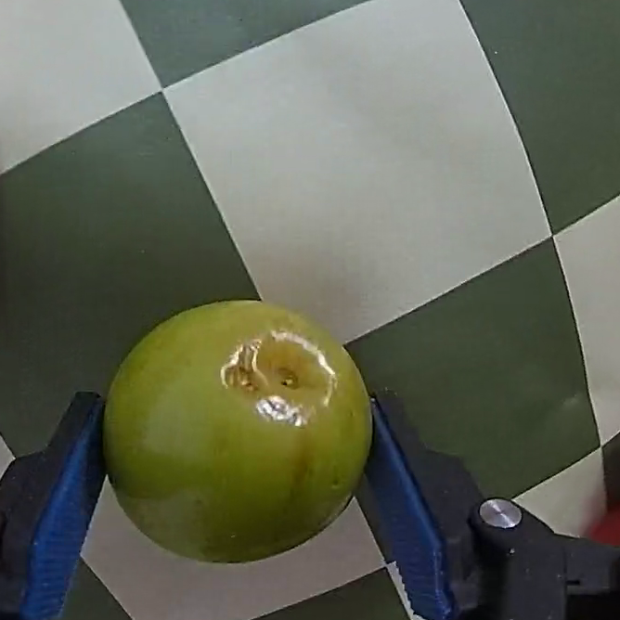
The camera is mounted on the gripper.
Q1. Camera-to-green apple at <239, 413> range, in millimeters?
A1. 87 mm

Q2. Before I do anything, I need to know how wide the green apple at <239, 413> is. Report lengths in millimeters.
A2. 47 mm

